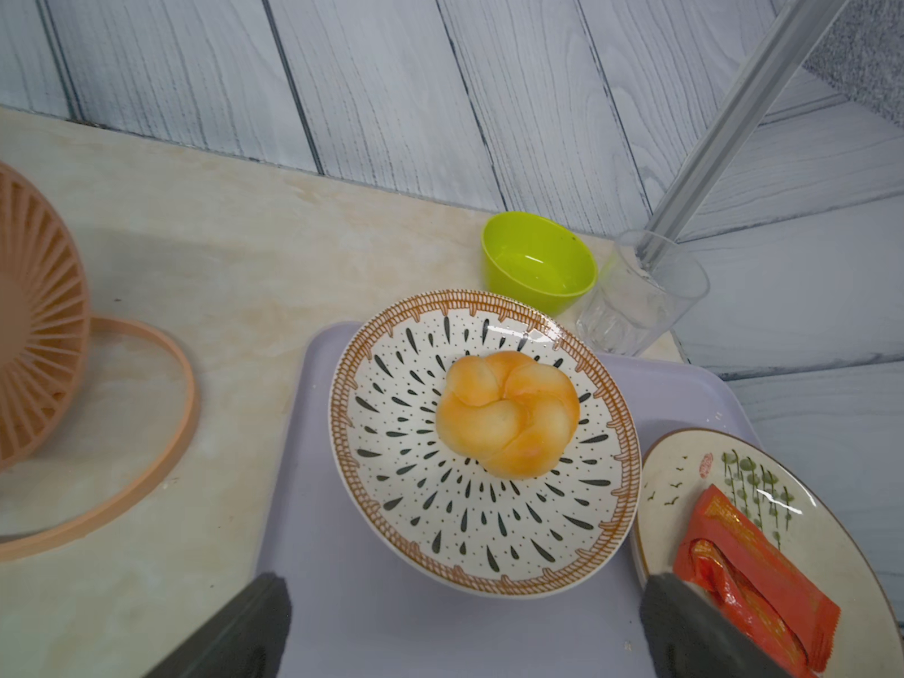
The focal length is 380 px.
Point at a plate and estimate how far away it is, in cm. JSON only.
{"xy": [501, 538], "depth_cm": 22.1}
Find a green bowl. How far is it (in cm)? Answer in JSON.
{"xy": [539, 262], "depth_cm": 39.7}
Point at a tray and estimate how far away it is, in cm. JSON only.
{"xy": [377, 620], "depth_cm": 19.2}
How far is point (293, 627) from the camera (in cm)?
18.2
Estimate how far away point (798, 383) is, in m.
0.336
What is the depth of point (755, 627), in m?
0.210
